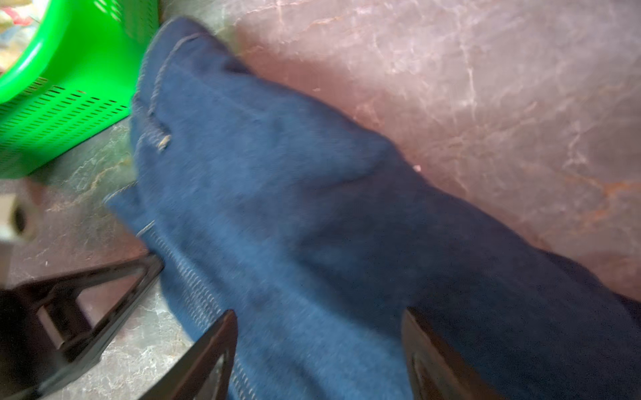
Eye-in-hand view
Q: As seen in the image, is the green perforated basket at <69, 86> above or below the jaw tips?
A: above
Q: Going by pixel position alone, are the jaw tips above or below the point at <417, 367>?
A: above
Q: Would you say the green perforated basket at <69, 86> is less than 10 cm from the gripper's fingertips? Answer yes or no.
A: no
